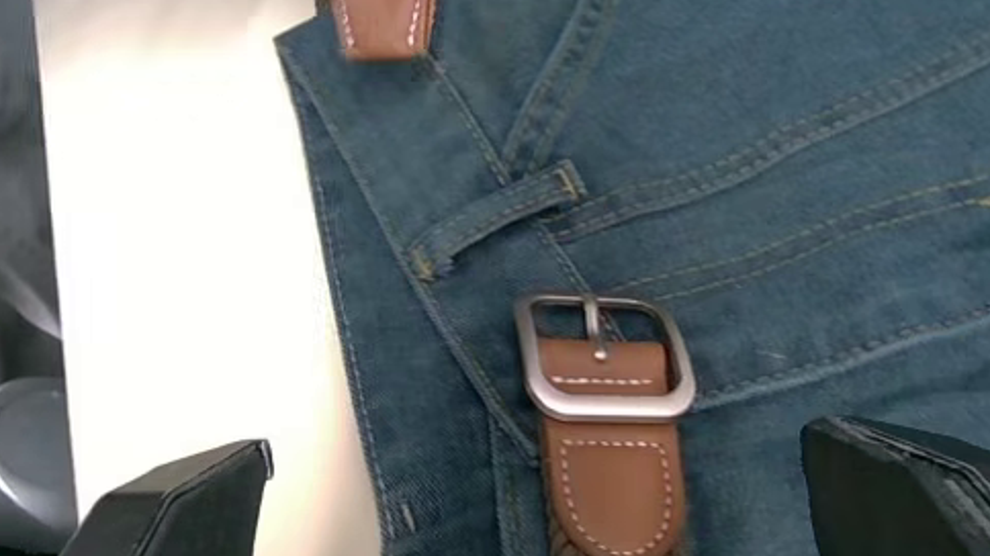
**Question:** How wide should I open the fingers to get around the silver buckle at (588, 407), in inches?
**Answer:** About 1.6 inches.

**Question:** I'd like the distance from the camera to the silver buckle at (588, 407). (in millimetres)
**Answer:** The silver buckle at (588, 407) sits about 189 millimetres away.

